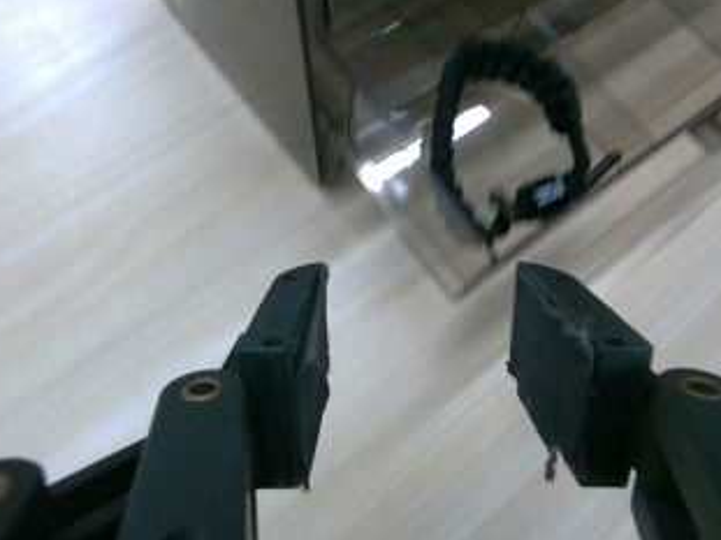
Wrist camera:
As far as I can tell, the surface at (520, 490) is 15.9cm from the camera.
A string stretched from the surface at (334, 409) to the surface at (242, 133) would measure 11.8cm.
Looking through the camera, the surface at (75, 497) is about 6.2cm away.
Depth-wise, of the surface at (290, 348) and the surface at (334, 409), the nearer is the surface at (290, 348).
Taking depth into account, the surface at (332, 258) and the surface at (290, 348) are 11.7cm apart.
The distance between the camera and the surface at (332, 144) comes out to 17.8cm.
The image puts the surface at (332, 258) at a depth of 18.8cm.
